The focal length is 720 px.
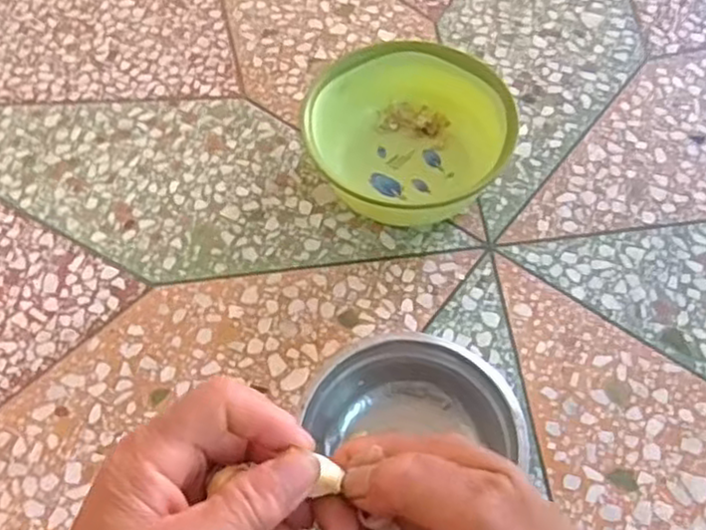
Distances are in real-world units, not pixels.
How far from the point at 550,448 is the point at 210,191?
20.95 inches

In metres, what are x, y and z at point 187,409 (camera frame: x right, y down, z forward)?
(-0.061, 0.053, 0.267)

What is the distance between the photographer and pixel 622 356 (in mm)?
824

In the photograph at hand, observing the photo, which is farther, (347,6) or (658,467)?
(347,6)

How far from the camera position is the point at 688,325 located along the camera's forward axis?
83.7 centimetres

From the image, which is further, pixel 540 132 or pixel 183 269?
pixel 540 132

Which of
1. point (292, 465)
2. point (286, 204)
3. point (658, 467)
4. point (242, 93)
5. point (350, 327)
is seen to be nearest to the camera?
point (292, 465)

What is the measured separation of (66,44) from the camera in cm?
111.1

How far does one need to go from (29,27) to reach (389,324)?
755mm

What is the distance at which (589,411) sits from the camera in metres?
0.794

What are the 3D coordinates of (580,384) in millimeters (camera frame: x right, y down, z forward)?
(257, 135, 810)

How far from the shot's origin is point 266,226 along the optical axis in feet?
3.042

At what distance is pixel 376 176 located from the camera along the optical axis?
957 mm

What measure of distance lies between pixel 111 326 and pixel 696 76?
873 millimetres

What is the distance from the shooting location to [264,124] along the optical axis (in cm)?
101.4

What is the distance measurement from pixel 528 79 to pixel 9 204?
738mm

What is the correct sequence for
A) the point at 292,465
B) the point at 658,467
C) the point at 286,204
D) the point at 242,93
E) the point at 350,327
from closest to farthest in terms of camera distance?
the point at 292,465, the point at 658,467, the point at 350,327, the point at 286,204, the point at 242,93

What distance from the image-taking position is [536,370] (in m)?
0.822

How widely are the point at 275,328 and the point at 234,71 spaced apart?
432 millimetres

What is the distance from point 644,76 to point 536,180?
25.4cm

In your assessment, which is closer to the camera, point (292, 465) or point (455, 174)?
point (292, 465)

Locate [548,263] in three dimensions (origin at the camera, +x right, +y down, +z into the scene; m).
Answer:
(0.242, -0.002, 0.890)

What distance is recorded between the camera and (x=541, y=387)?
31.96 inches
